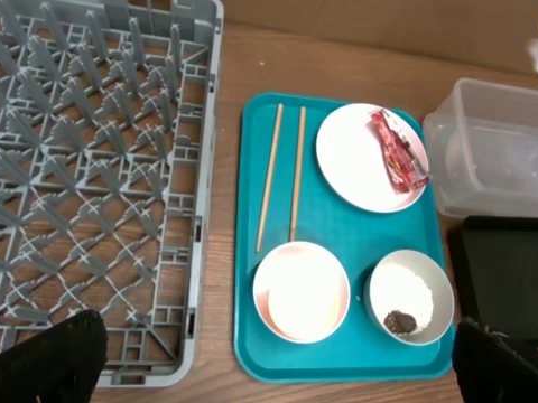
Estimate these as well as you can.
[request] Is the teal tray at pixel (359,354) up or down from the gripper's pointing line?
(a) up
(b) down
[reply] b
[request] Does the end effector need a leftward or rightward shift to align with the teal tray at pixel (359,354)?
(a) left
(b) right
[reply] b
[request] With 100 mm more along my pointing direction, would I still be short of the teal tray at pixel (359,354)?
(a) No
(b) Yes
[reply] b
